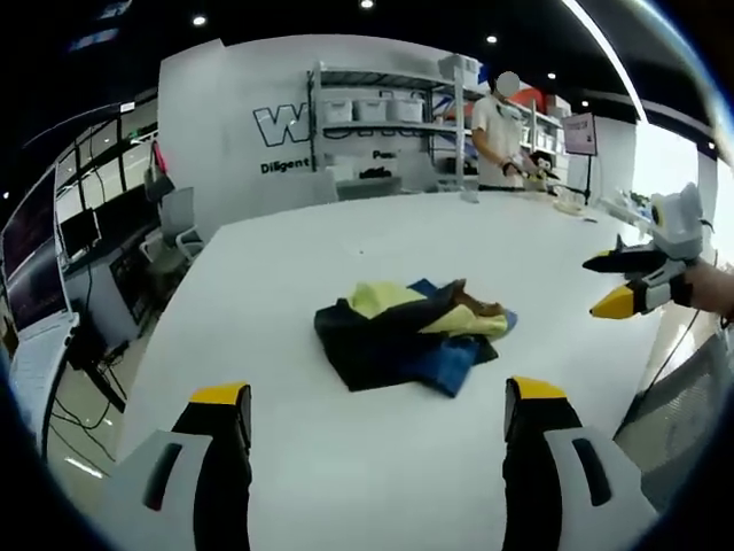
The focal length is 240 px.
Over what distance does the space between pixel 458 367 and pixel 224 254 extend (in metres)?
0.682

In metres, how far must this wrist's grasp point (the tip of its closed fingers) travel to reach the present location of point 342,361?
0.159

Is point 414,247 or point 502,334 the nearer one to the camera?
point 502,334

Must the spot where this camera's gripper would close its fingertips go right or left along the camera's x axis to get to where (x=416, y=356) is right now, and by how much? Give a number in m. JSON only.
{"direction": "right", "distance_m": 0.054}

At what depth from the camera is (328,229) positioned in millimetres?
758

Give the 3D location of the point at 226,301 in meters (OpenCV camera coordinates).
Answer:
(-0.288, 0.050, 0.416)

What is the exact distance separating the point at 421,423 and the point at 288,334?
224 mm

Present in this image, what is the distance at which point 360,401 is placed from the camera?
0.793ft

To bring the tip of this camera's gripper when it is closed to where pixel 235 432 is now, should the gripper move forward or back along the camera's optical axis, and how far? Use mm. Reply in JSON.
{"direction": "back", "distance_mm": 60}

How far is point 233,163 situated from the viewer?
80.14 inches

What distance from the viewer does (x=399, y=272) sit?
0.488m

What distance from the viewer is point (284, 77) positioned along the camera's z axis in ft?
6.016

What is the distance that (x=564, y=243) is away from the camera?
60.8 cm

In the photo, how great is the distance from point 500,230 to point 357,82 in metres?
2.401

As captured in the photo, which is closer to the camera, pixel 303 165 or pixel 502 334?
pixel 502 334

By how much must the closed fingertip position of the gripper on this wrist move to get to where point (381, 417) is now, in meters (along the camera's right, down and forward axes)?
(0.011, 0.097, 0.099)

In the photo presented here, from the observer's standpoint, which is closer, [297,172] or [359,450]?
[359,450]

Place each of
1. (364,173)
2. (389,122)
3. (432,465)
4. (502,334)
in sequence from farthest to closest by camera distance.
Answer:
(364,173), (389,122), (502,334), (432,465)

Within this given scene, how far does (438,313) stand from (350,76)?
2.503 m

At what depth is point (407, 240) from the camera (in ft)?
2.086

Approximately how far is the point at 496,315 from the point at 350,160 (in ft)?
7.455

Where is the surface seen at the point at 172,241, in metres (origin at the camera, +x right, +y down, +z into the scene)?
(-1.675, -0.285, 1.513)

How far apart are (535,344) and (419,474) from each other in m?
0.242

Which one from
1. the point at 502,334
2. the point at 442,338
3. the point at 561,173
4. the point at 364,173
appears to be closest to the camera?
the point at 442,338

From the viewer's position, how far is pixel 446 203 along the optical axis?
1.014m

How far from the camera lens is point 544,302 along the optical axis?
36.7 centimetres

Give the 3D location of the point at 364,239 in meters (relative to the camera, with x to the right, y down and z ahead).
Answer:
(-0.024, -0.099, 0.656)
